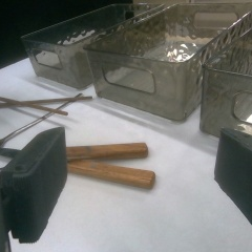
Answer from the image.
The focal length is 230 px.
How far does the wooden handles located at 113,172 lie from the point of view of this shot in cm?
Estimated at 21.6 cm.
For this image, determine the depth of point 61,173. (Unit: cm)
The depth is 9.3 cm.
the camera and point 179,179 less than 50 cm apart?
yes
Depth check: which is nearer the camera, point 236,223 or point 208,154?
I'd say point 236,223.
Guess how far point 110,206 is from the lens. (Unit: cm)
Somewhere near 20.0 cm.
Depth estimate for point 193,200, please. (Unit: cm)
Roughly 19.3 cm.
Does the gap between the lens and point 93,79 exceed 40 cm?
no
